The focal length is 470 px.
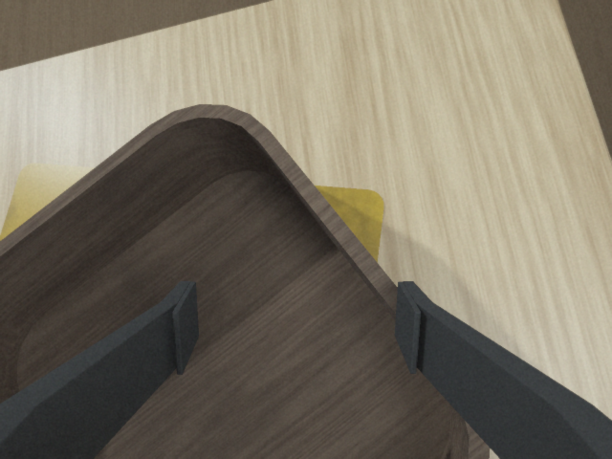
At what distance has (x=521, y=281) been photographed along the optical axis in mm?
246

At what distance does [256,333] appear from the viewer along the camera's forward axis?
0.264m

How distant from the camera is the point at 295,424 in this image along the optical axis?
0.247 metres

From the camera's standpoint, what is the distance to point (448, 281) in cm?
25.4

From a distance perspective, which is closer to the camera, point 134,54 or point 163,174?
point 163,174

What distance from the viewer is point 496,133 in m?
0.269

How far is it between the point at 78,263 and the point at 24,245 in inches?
1.71

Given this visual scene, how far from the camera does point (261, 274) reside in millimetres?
272

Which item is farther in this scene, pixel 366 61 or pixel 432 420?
pixel 366 61

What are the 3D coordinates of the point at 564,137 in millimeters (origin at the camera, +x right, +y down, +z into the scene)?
(145, -52, 261)

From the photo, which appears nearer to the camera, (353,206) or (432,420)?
(432,420)

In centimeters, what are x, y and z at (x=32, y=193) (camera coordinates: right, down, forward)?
(-19.0, -2.5, 32.3)

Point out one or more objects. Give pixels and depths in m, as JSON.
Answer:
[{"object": "bin", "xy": [259, 302], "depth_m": 0.268}]

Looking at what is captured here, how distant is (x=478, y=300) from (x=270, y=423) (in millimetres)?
129

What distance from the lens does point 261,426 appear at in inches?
9.85

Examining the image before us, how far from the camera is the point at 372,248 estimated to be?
0.266 meters

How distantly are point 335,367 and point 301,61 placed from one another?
0.637 ft
